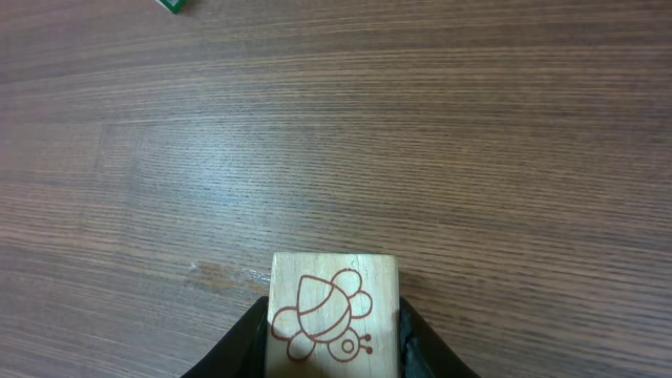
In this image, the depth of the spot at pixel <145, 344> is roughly 21.2 centimetres.
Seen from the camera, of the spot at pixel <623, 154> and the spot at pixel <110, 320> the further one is the spot at pixel <110, 320>.
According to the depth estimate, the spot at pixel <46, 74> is 29.2 centimetres from the camera.
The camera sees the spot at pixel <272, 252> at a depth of 20.1 centimetres.
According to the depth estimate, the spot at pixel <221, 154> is 22.5 centimetres from the camera.
